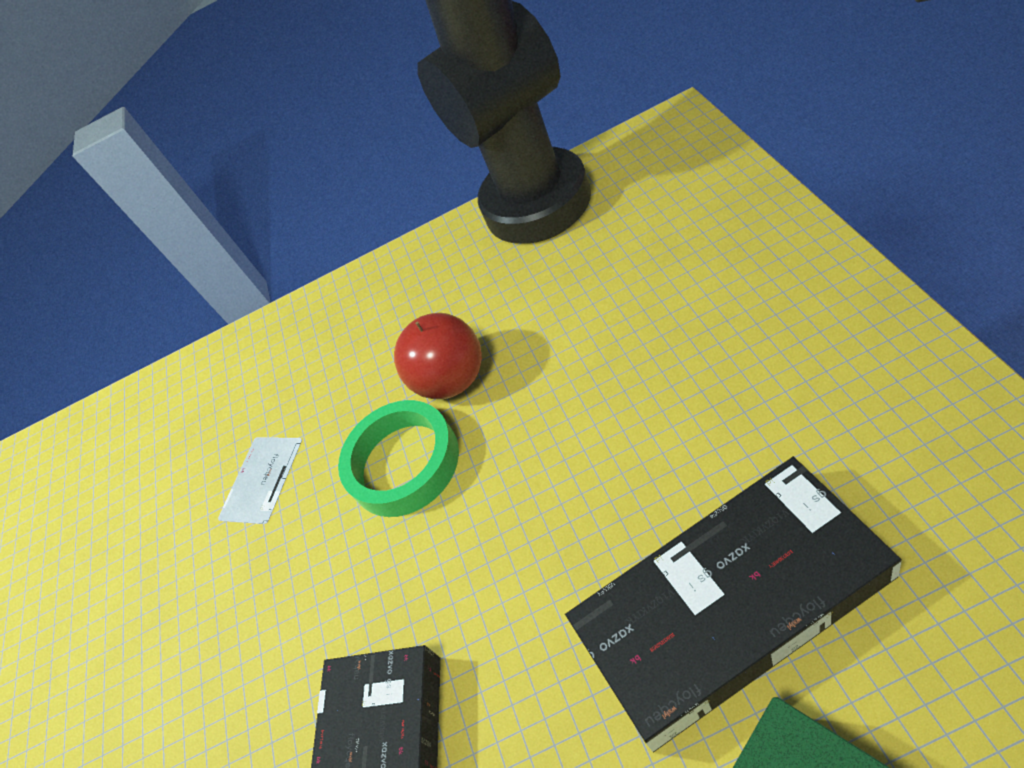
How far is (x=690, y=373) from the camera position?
0.611 meters

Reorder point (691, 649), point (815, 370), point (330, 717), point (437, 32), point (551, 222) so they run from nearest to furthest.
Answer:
1. point (691, 649)
2. point (330, 717)
3. point (815, 370)
4. point (437, 32)
5. point (551, 222)

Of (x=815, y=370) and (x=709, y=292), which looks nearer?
(x=815, y=370)

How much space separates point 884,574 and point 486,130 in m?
0.457

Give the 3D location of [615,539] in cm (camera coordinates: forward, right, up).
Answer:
(54.7, 7.4, -11.1)

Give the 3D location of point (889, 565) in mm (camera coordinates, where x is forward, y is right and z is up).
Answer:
(451, 222, -107)

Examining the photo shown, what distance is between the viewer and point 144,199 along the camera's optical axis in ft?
6.706

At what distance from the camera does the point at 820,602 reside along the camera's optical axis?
45.1 cm

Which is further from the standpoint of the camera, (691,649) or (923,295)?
(923,295)

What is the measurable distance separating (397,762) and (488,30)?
53.0 cm

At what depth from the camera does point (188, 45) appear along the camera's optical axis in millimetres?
3918

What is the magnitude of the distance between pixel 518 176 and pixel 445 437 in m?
0.266

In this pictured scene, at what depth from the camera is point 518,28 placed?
0.637m

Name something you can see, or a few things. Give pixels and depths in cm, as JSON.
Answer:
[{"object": "box", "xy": [730, 599], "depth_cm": 46.8}, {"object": "card", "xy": [260, 480], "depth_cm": 68.8}]

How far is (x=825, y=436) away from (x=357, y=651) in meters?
0.371

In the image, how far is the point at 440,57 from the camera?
634 millimetres

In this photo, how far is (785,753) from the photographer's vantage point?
1.319 feet

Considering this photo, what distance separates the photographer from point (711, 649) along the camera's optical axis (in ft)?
1.491
